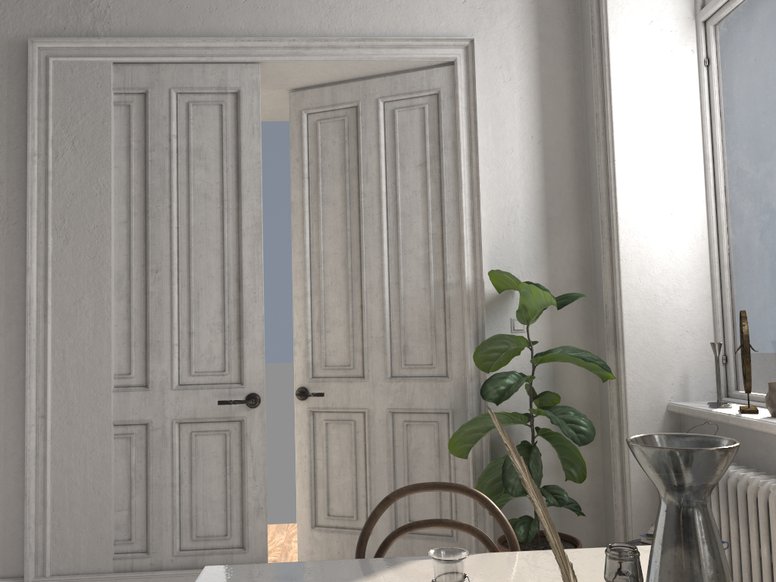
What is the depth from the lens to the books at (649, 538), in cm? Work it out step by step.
Edges: (631, 540), (730, 548)
Actual size across the view: about 34.0 cm
Apparent size = sqrt((730 - 631)^2 + (548 - 540)^2) = 99 px
Focal length: about 670 px
Distance = focal length * actual size / apparent size = 670 * 34.0 / 99 = 230.1 cm
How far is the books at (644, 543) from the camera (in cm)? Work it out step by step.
Edges: (631, 541), (729, 547)
Actual size across the view: about 34.2 cm
Apparent size = sqrt((729 - 631)^2 + (547 - 541)^2) = 98 px
Distance = focal length * actual size / apparent size = 670 * 34.2 / 98 = 233.8 cm
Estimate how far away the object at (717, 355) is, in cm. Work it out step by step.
Edges: (715, 342), (719, 408)
Actual size across the view: about 29.8 cm
Apparent size = sqrt((719 - 715)^2 + (408 - 342)^2) = 66 px
Distance = focal length * actual size / apparent size = 670 * 29.8 / 66 = 302.5 cm
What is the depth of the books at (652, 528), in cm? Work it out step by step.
Edges: (639, 535), (718, 531)
Actual size across the view: about 27.3 cm
Apparent size = sqrt((718 - 639)^2 + (535 - 531)^2) = 79 px
Distance = focal length * actual size / apparent size = 670 * 27.3 / 79 = 231.5 cm
